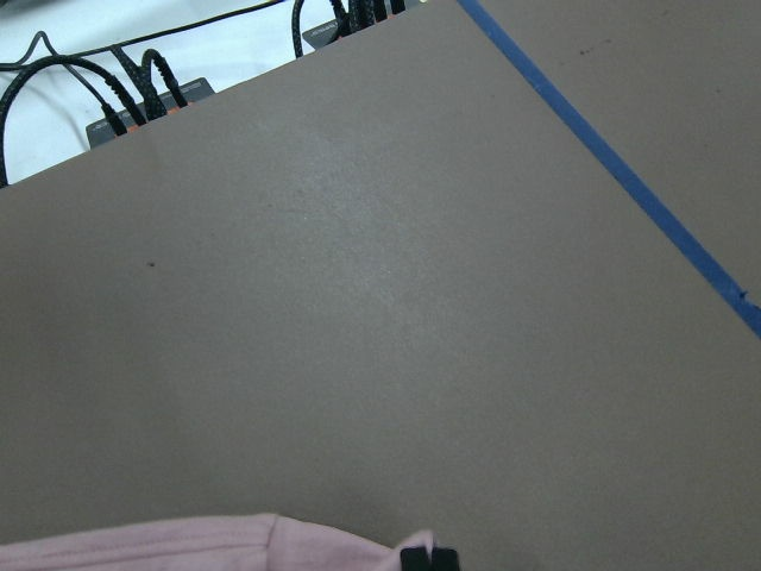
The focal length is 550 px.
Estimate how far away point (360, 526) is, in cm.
20.1
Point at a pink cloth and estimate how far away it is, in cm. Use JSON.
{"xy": [178, 546], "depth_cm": 19.9}
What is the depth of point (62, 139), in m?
0.41
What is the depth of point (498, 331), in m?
0.23
